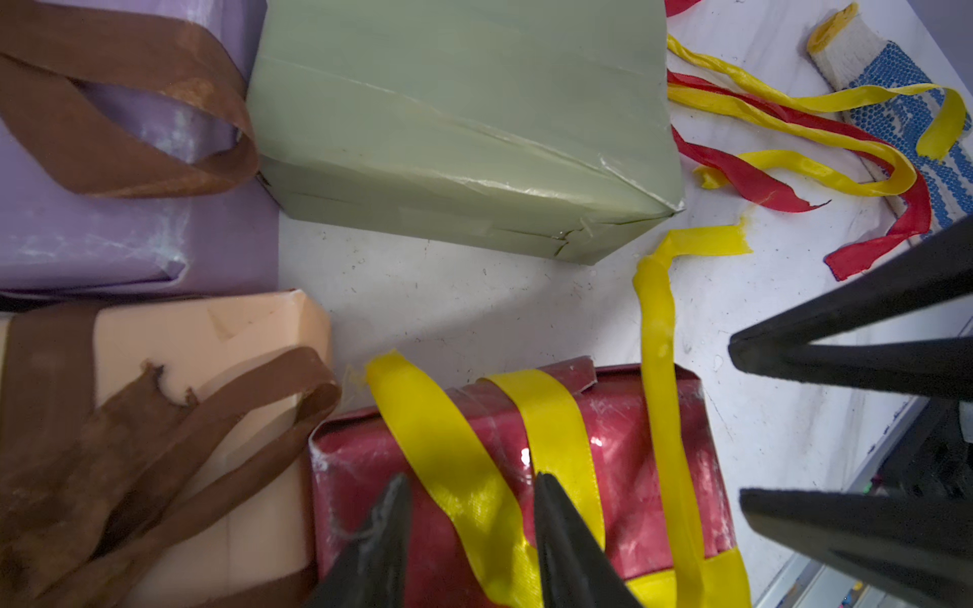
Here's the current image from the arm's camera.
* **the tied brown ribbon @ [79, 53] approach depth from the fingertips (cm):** 4.6
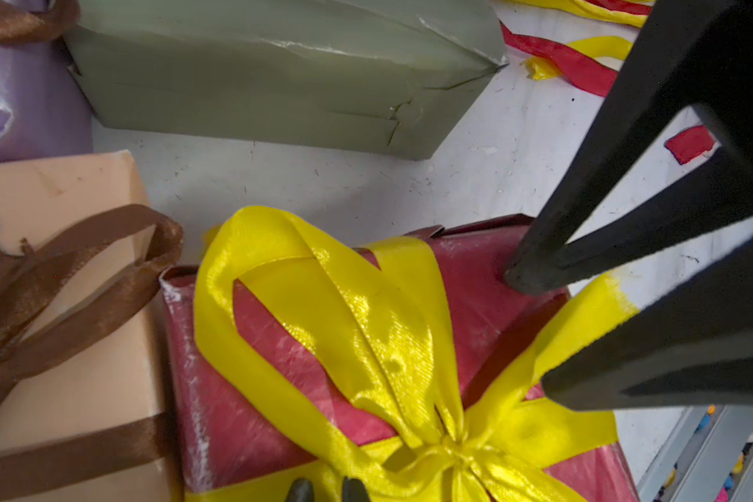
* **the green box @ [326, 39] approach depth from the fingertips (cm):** 11.0
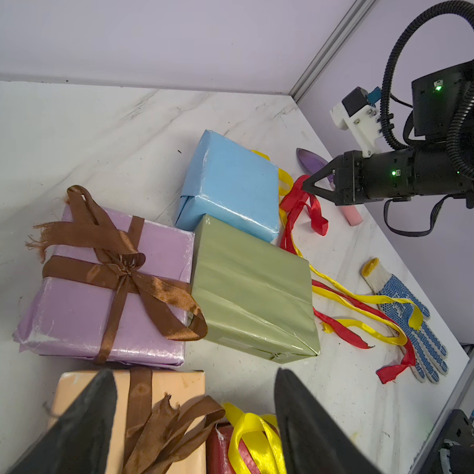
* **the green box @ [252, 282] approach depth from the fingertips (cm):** 20.7
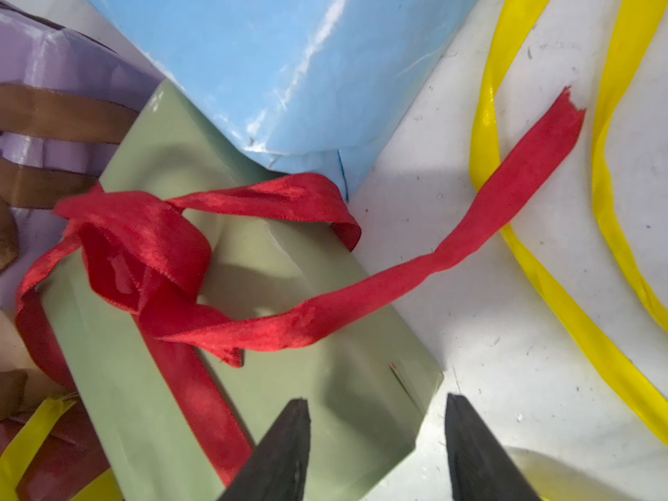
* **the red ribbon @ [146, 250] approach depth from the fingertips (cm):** 2.3
